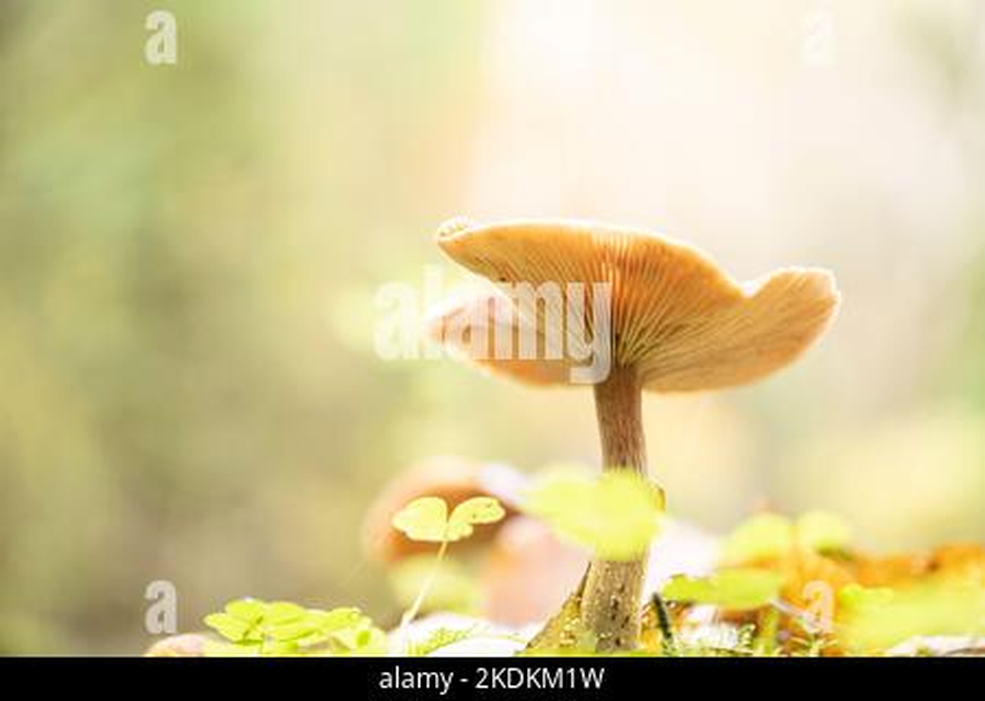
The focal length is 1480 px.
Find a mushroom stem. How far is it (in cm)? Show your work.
Pixel: (618, 575)
Endpoints: (611, 649), (622, 366)
Size in pixels = √((622 - 611)² + (649 - 366)²) = 283 px
True size ≈ 4.9 cm
Depth = focal length × true size / size in pixels = 1480 × 4.9 / 283 = 25.6 cm
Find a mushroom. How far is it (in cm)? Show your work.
Pixel: (635, 342)
Endpoints: (456, 220), (692, 391)
Size in pixels = √((692 - 456)² + (391 - 220)²) = 291 px
True size ≈ 5.2 cm
Depth = focal length × true size / size in pixels = 1480 × 5.2 / 291 = 26.4 cm
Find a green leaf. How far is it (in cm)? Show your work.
Pixel: (600, 511)
Endpoints: (528, 496), (657, 522)
Size in pixels = √((657 - 528)² + (522 - 496)²) = 132 px
True size ≈ 2.0 cm
Depth = focal length × true size / size in pixels = 1480 × 2.0 / 132 = 22.4 cm
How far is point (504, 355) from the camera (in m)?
0.307
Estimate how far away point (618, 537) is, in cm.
22.7
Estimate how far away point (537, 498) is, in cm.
21.9
